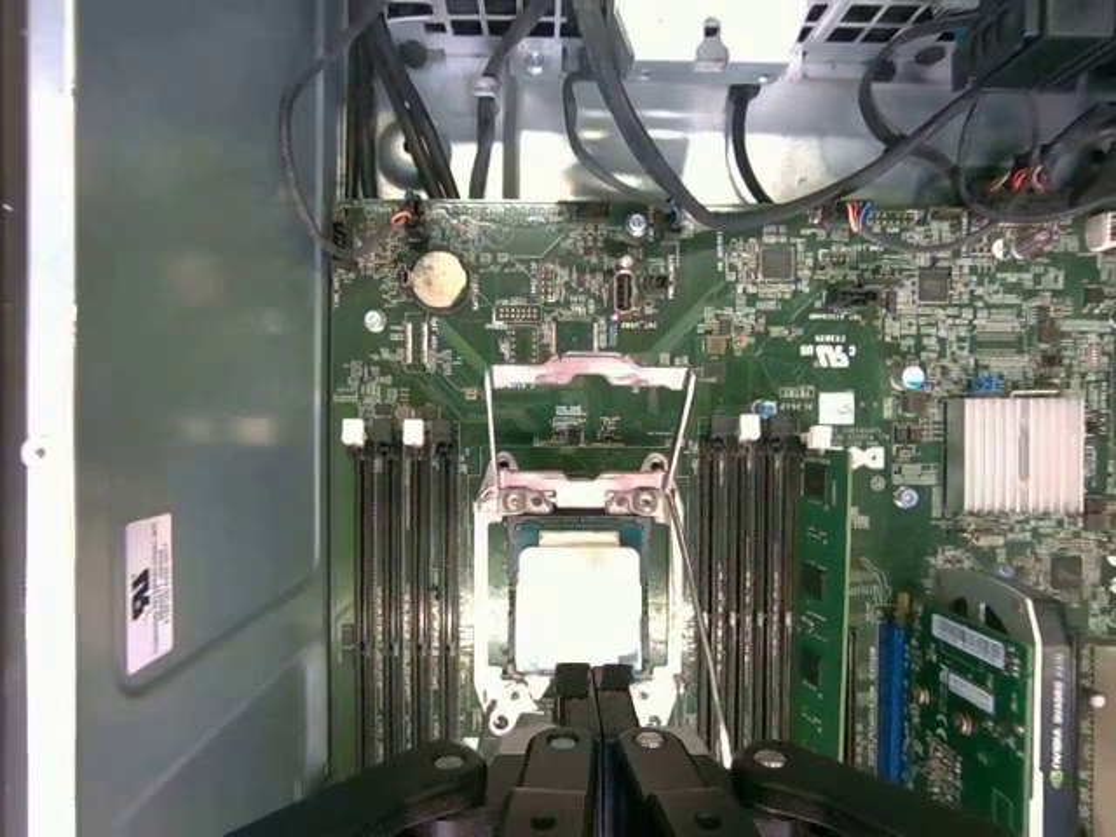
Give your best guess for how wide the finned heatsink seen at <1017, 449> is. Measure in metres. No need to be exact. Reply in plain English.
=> The estimated width of the finned heatsink seen at <1017, 449> is 0.05 metres.
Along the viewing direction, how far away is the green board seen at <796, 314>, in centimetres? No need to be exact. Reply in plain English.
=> The z-distance from the camera to the green board seen at <796, 314> is 25 centimetres.
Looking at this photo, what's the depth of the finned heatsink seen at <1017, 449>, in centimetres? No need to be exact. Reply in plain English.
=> From the lens, the finned heatsink seen at <1017, 449> is about 24 centimetres away.
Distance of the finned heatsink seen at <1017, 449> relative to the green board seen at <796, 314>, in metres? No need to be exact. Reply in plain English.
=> Measured point to point, the green board seen at <796, 314> and the finned heatsink seen at <1017, 449> are 0.09 metres apart.
